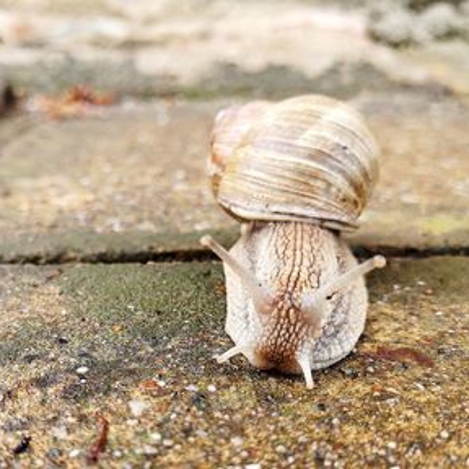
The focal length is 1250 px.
Compare the depth of the small twig near (100, 440) and the brown striped shell near (293, 162); which is closer to the camera?
The small twig.
Is the snail near (292, 228)'s width bigger than 0.7 inches?
Yes.
Would the brown striped shell near (293, 162) go between two walls 0.98 inches apart?
No.
Depth of the snail near (292, 228) from the viewer? A rough figure will do.
11 inches.
